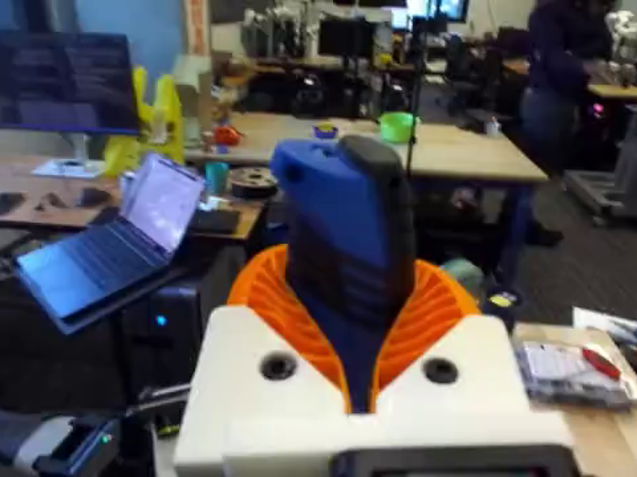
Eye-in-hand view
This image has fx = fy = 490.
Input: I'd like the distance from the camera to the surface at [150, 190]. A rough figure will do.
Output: about 120 cm
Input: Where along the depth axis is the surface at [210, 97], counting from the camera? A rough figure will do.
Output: about 241 cm
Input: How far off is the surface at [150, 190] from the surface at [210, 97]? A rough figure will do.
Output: about 135 cm
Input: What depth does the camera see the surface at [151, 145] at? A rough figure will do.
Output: about 192 cm
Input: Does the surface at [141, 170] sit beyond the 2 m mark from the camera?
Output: nope
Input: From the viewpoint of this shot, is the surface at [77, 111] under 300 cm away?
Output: yep
